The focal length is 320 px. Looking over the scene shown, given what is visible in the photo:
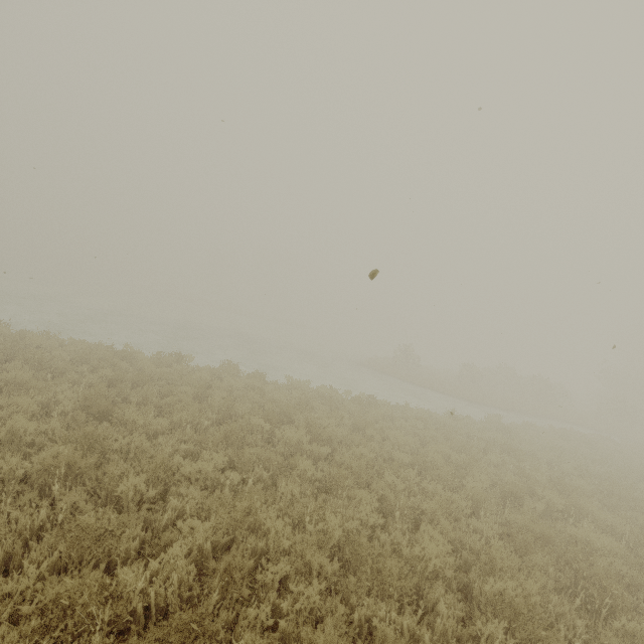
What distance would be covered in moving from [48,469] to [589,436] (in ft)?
85.6

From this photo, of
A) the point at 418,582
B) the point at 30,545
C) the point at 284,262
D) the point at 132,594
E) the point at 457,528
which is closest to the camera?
the point at 132,594

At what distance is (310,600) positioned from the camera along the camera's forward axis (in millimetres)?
3734

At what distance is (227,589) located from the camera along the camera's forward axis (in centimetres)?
376

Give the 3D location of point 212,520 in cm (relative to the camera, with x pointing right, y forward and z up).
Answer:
(-158, 465, -287)

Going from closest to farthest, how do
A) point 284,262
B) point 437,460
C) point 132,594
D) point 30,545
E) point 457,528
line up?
point 132,594 < point 30,545 < point 457,528 < point 437,460 < point 284,262

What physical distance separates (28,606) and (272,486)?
3.78 m

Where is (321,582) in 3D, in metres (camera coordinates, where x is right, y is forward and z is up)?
(-0.01, 4.09, -3.30)

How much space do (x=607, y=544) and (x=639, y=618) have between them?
175cm

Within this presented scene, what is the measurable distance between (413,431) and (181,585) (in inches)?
381

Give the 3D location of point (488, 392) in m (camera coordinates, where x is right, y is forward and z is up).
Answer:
(15.13, 29.25, -6.44)

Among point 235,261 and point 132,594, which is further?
point 235,261

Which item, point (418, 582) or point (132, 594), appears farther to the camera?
point (418, 582)

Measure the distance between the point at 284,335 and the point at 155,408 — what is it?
113ft

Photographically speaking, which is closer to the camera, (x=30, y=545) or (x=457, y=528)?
(x=30, y=545)

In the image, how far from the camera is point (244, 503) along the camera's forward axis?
15.5ft

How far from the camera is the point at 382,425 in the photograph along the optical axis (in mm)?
11203

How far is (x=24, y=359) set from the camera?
9297mm

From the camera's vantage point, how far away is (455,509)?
21.1 ft

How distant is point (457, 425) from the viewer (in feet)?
44.9

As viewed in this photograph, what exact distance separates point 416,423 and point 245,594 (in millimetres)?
9762

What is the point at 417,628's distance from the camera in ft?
12.5

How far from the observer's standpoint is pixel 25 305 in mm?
19688
